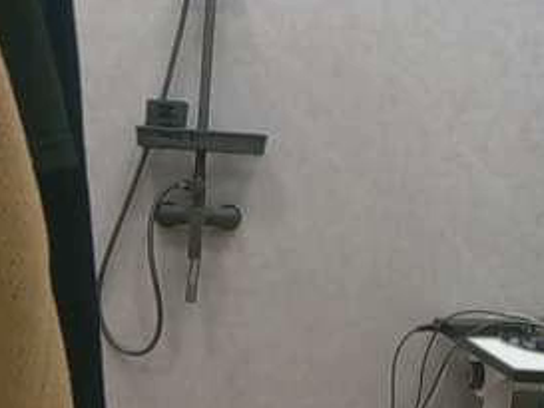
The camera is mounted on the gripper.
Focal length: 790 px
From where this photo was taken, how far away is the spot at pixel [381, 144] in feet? Its depth is about 6.0 feet.
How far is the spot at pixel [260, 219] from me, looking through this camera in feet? 5.9 feet or so.
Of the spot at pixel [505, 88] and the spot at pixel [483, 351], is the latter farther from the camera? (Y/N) N
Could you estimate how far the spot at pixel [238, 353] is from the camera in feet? Estimated at 6.0 feet.
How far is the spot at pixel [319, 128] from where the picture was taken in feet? The spot at pixel [319, 128] sits about 6.0 feet away.
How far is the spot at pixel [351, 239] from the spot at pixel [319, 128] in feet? I get 0.9 feet.
